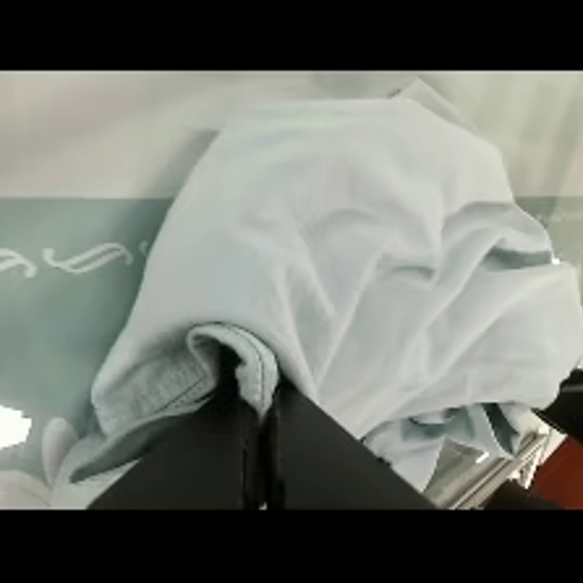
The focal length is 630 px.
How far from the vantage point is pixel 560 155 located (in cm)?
49.4

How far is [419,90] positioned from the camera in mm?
303

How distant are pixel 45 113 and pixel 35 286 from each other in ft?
0.164

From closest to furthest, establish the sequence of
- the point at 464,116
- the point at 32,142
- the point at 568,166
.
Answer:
the point at 32,142 → the point at 464,116 → the point at 568,166

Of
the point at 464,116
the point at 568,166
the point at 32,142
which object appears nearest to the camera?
the point at 32,142

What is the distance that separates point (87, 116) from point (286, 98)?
86mm

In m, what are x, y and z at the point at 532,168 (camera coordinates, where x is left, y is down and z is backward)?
(-0.174, -0.089, -0.461)

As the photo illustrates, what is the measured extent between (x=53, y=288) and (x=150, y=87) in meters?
0.068

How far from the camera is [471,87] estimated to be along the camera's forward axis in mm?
346

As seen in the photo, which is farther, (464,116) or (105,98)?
(464,116)

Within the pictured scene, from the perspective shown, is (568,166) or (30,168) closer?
(30,168)

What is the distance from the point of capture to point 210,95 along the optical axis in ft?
0.685

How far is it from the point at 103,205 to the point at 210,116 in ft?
0.161

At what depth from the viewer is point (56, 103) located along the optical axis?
0.169 metres

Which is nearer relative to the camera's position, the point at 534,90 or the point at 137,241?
the point at 137,241

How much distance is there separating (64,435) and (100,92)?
113mm

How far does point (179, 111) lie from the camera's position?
0.201 metres

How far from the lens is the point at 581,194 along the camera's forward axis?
0.568 meters

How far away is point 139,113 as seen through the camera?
0.624 feet

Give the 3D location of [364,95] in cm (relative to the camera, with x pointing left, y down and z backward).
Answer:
(-3.2, -8.5, -27.5)

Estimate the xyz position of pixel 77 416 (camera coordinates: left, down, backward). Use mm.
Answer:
(73, 43, -213)

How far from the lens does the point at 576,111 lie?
48.6 cm

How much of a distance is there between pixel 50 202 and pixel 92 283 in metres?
0.032
